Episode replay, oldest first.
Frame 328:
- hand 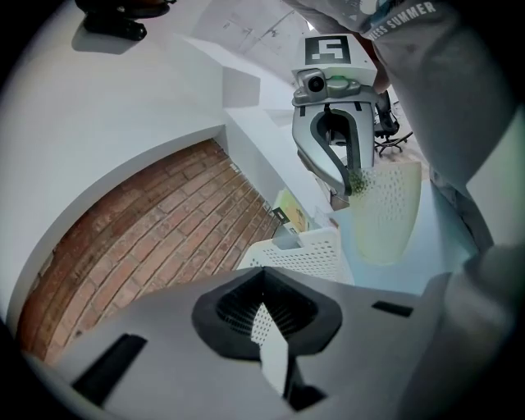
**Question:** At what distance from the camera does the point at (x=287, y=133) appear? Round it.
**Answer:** 57 inches

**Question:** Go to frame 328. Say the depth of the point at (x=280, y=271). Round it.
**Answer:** 4 inches

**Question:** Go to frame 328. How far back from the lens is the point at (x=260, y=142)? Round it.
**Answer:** 24 inches

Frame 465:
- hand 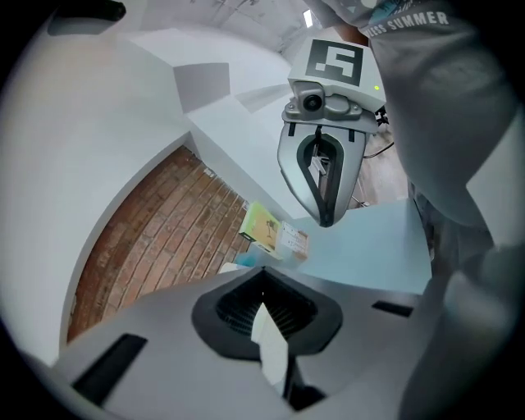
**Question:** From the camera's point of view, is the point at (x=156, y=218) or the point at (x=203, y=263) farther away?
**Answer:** the point at (x=203, y=263)

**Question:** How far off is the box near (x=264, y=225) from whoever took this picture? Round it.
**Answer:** 19 inches

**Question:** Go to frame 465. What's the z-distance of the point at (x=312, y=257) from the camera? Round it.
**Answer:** 17 inches

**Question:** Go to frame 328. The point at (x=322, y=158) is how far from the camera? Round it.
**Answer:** 4 inches

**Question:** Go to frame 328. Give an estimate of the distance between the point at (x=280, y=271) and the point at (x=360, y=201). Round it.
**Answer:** 4 inches

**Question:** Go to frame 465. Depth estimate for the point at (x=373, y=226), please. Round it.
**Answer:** 13 inches

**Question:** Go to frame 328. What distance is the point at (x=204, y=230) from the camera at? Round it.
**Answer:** 19 inches

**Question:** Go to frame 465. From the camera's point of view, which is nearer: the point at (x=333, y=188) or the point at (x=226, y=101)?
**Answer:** the point at (x=333, y=188)

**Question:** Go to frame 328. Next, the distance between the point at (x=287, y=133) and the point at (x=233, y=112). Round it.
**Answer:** 44 inches

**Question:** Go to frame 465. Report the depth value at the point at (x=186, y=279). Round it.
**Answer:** 19 inches

